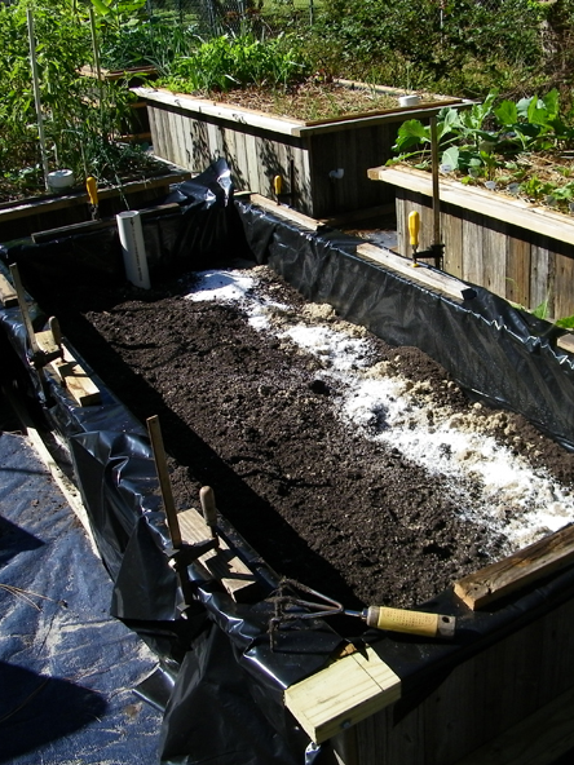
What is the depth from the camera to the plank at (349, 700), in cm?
135.9
